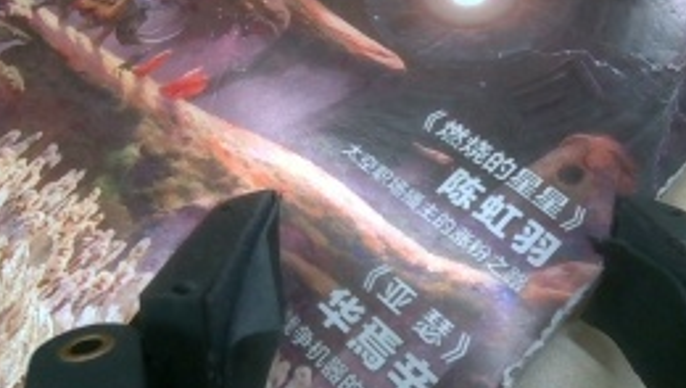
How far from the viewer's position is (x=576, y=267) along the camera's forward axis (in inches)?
4.05

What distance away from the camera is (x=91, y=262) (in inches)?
4.61

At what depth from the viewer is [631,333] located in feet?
0.26

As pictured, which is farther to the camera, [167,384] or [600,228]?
[600,228]

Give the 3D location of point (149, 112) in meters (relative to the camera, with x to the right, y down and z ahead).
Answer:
(-0.044, -0.019, 0.134)

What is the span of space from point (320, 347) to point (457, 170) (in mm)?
44

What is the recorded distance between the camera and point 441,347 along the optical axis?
99 mm

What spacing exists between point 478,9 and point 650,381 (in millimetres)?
93

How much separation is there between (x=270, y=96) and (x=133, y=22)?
1.79 inches

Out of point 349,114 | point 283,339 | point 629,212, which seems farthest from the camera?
point 349,114

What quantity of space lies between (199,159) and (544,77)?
0.254 ft

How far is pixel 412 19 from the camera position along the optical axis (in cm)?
13.7

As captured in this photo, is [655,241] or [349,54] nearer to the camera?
[655,241]

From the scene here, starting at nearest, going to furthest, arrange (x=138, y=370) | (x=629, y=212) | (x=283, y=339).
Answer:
1. (x=138, y=370)
2. (x=629, y=212)
3. (x=283, y=339)

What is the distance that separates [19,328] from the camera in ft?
0.37

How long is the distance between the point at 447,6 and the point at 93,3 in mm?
91

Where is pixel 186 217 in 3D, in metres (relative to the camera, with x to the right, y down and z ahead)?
(-0.031, 0.005, 0.119)

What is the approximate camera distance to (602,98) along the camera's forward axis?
0.391 ft

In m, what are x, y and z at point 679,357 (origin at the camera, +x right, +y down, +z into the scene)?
(0.043, 0.021, 0.069)

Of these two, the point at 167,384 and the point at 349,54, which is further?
the point at 349,54

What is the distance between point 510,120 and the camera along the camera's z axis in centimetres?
12.0

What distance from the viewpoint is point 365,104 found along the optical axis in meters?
0.13

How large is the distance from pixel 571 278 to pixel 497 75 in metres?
0.05
